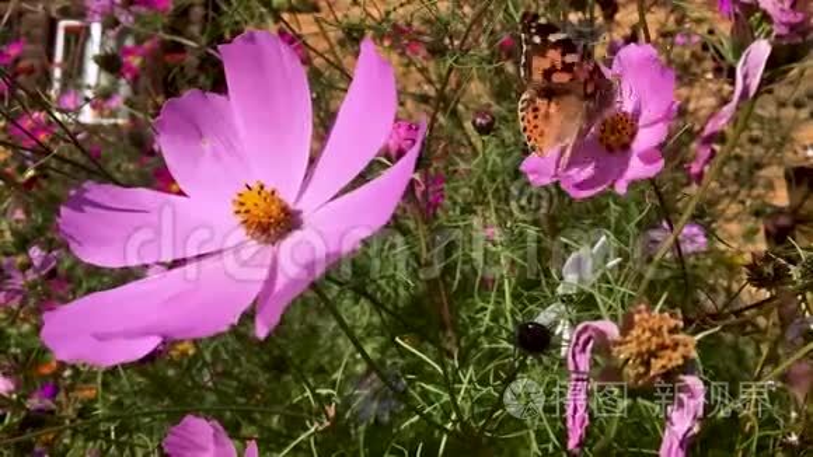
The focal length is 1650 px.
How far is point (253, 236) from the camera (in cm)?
43.1
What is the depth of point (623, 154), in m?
0.48
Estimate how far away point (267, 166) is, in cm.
44.3
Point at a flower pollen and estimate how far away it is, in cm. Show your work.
Position in the image: (652, 346)
Edge pixels: (624, 367), (681, 325)
Size in the image = √((681 - 624)² + (367 - 325)²) = 71 px
Physical size ≈ 1.6 cm
Distance = focal length × physical size / size in the image = 1650 × 1.6 / 71 = 37.2 cm
